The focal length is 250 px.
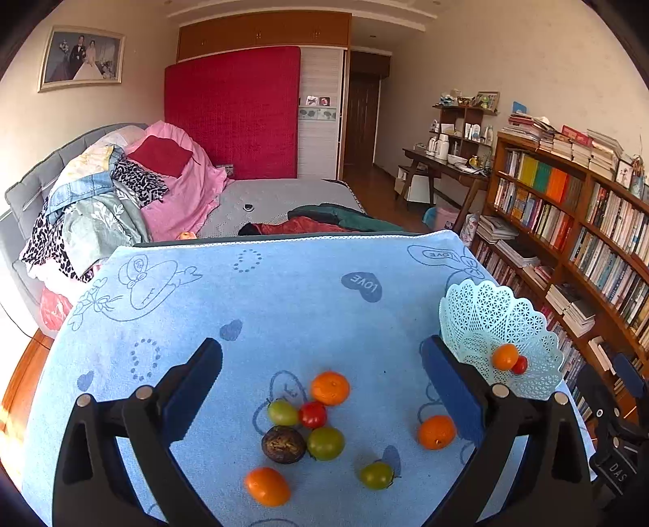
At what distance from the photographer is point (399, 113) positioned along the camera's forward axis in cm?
349.2

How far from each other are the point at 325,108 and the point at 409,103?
1418mm

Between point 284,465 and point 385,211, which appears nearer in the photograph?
point 284,465

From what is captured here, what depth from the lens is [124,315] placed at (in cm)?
29.0

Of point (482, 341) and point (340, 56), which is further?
point (340, 56)

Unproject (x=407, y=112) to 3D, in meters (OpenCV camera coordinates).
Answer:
(1.339, -2.455, 3.204)

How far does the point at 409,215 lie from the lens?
2.689 metres

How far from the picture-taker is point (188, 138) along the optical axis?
1654 millimetres

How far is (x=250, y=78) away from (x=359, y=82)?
3053mm

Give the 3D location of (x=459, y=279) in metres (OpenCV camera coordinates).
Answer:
(0.253, 0.021, 0.408)

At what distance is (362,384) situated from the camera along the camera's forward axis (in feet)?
0.850

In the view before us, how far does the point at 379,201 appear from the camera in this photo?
2.984 m

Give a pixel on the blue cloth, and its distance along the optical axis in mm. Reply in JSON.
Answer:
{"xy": [283, 292], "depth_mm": 376}

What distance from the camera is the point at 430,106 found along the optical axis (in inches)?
98.91

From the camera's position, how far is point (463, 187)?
210.8 cm

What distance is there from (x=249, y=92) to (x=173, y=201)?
6.803 ft

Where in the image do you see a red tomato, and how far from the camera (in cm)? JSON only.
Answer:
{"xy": [312, 414], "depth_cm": 21.0}

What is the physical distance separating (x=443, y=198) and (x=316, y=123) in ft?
6.077

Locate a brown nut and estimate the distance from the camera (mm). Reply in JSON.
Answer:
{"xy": [283, 444], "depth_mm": 179}

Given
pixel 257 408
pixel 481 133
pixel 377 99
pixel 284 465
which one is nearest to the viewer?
pixel 284 465
